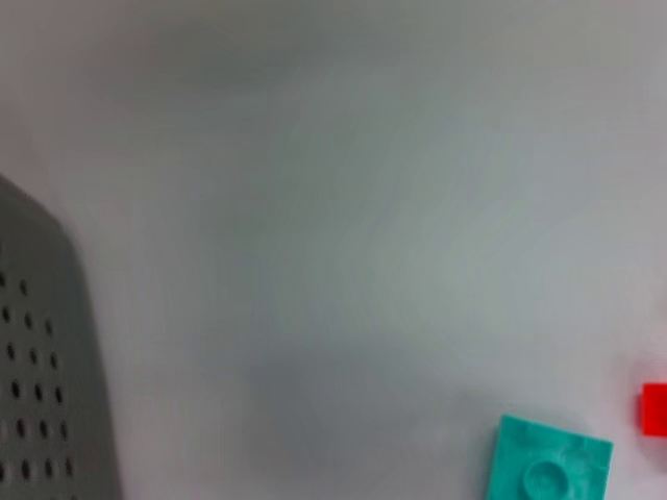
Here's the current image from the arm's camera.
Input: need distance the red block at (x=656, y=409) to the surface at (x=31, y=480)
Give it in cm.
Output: Around 17.3 cm
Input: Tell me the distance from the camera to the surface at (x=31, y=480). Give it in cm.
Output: Around 15.9 cm
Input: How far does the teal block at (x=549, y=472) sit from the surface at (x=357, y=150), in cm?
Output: Around 12.3 cm
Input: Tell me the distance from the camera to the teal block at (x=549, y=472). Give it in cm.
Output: Around 18.7 cm
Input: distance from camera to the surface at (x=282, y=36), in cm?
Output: Around 24.7 cm
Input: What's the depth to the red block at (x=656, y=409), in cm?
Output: Around 18.9 cm
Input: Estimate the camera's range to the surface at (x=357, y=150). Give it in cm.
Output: Around 23.0 cm
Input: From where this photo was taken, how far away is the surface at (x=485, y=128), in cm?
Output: Around 22.6 cm
